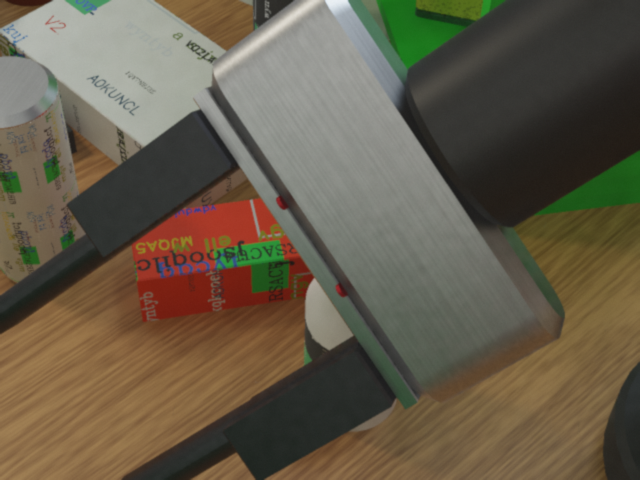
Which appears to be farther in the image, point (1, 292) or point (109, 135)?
point (109, 135)

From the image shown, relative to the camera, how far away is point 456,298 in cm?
35.4

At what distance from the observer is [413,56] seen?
0.782m

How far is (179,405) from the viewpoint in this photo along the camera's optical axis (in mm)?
608

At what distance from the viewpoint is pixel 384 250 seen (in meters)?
0.356

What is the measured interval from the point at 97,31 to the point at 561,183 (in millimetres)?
482

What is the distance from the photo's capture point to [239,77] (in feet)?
1.167

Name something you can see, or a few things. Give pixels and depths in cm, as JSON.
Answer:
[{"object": "can", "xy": [33, 169], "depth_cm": 58.4}]

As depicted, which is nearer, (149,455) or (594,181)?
(149,455)

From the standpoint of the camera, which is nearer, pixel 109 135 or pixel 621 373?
pixel 621 373

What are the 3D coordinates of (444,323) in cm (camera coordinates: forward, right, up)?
(35.7, 3.9, -2.6)

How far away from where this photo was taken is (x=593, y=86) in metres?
0.313

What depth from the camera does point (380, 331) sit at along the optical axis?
0.364 metres

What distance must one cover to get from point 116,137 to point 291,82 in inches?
14.51

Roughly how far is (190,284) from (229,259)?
2.6 centimetres

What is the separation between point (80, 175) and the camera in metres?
0.716

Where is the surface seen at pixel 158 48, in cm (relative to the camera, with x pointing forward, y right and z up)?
(73.8, -10.5, 12.4)

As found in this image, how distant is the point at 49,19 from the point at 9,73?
18.8 centimetres
